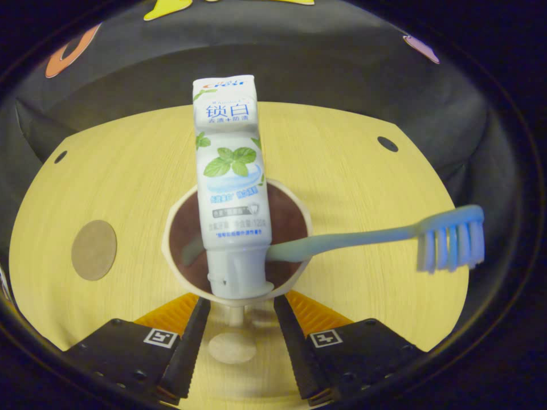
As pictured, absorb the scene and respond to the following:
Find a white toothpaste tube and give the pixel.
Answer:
(232,188)

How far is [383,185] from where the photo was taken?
0.837 ft

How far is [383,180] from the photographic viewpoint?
26.3 centimetres

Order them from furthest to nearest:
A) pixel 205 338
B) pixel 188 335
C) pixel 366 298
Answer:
pixel 366 298, pixel 205 338, pixel 188 335

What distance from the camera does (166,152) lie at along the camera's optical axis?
9.55 inches

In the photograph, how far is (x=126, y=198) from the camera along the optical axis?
18.8cm

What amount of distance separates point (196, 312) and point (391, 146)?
469 millimetres

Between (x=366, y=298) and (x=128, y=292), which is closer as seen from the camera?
(x=128, y=292)

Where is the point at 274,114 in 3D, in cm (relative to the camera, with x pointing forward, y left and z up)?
(33.4, -1.0, 21.3)

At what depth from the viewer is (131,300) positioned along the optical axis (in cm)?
12.1

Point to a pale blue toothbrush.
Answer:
(380, 236)

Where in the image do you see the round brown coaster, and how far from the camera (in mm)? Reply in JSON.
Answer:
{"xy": [94, 250], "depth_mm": 138}

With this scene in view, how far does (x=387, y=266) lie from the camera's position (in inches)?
7.17

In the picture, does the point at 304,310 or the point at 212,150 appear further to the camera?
the point at 304,310

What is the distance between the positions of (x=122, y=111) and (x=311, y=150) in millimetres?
481

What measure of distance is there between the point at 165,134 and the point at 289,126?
23.2 centimetres

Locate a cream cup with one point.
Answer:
(290, 215)

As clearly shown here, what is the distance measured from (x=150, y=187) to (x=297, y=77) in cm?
38.3

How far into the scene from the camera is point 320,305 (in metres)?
0.11

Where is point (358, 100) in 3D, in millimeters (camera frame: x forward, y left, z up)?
(353, -230, 298)

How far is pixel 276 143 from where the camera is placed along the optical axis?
0.908 feet
